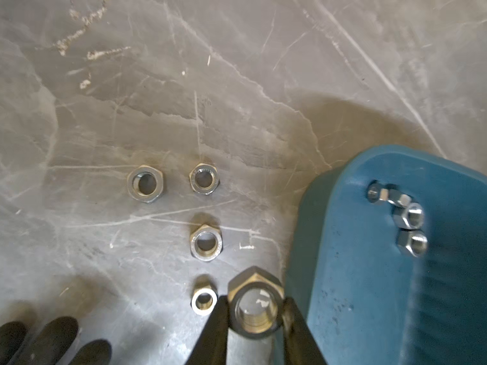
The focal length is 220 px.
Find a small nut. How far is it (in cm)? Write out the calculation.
Pixel: (408, 217)
Edge pixels: (394, 222), (423, 213)
Size in the image = sqrt((423 - 394)^2 + (222 - 213)^2) = 30 px
Actual size: about 2.8 cm
Depth = focal length * actual size / size in the image = 220 * 2.8 / 30 = 20.5 cm
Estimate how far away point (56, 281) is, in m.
0.146
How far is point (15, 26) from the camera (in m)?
0.144
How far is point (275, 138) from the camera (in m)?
0.187
